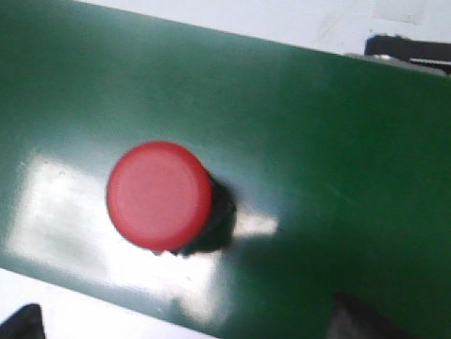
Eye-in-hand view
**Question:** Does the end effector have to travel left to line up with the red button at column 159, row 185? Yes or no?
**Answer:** Yes.

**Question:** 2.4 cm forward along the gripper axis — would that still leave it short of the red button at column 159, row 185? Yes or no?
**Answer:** Yes.

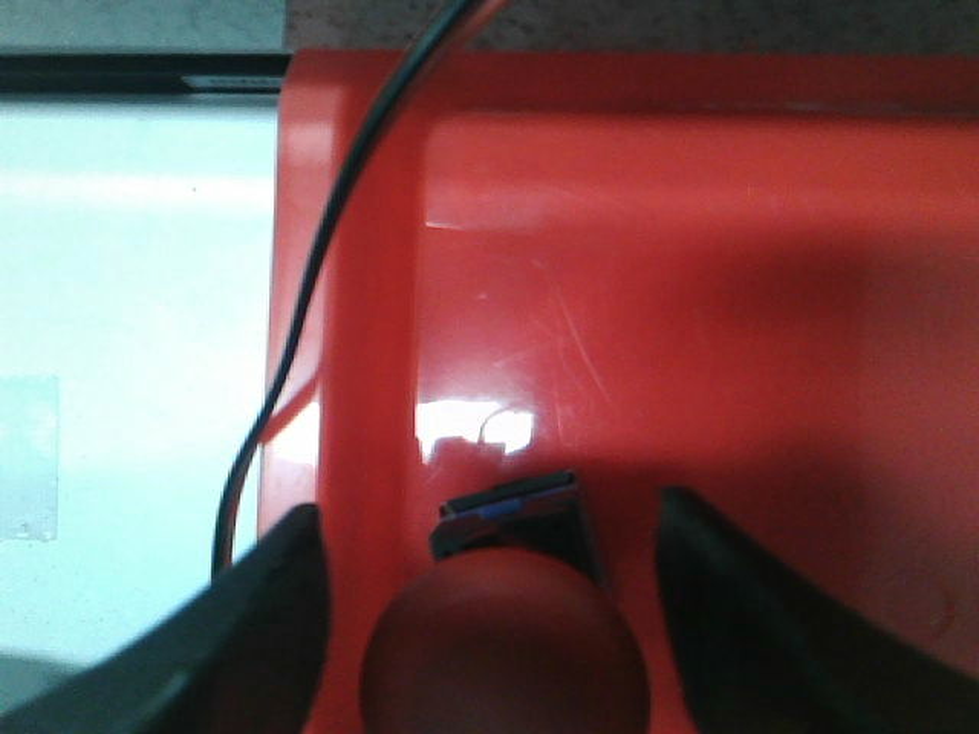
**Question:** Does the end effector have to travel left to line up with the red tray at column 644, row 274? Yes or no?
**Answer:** No.

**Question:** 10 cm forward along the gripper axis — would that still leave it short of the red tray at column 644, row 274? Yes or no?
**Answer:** No.

